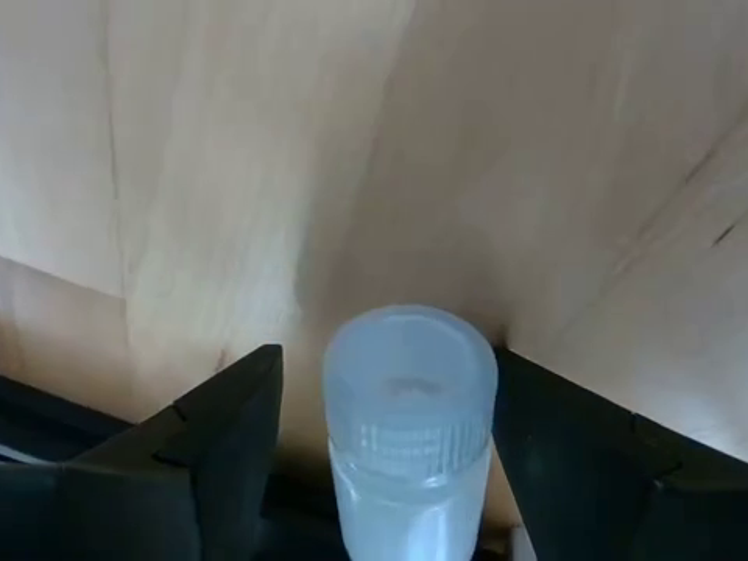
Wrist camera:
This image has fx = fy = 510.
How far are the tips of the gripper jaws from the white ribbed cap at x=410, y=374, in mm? 15 mm
